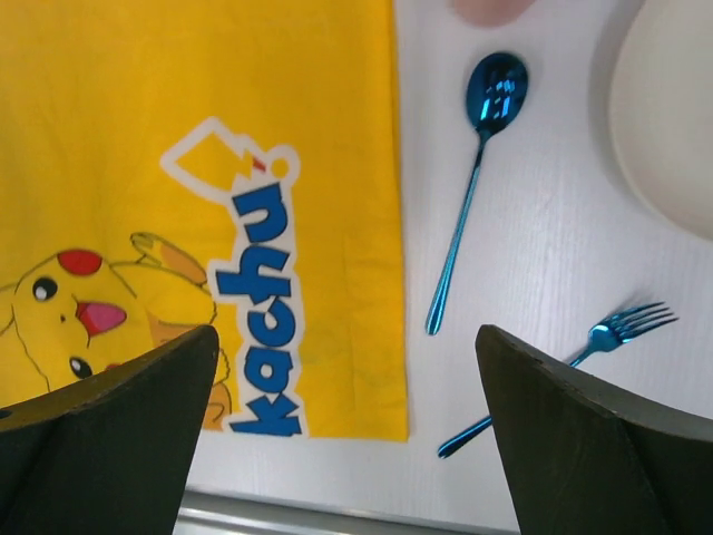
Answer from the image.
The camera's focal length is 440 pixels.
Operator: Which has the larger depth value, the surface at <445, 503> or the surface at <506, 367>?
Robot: surface at <445, 503>
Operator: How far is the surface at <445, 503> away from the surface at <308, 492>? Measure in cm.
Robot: 13.0
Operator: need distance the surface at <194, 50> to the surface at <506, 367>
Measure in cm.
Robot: 33.2
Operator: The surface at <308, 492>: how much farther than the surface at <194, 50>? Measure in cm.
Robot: 8.8
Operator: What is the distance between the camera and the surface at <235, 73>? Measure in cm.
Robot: 33.0
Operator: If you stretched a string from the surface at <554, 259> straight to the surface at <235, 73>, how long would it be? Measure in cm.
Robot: 27.7
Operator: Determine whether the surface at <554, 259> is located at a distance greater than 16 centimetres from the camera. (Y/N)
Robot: Y
